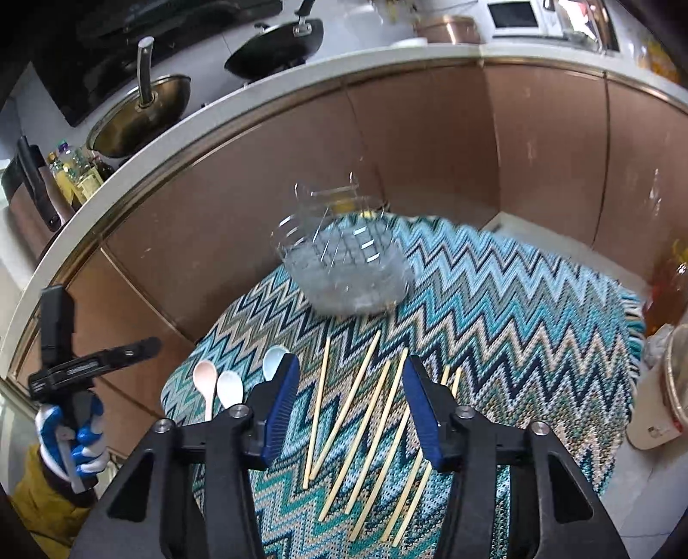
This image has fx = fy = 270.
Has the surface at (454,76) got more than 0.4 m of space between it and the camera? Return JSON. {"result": true}
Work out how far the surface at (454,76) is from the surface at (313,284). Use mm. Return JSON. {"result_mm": 752}
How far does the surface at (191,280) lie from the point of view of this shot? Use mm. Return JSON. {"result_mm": 442}
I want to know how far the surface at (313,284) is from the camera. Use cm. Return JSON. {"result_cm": 32.5}
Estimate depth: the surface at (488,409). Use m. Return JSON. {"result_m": 0.214}
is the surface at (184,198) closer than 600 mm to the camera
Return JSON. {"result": true}
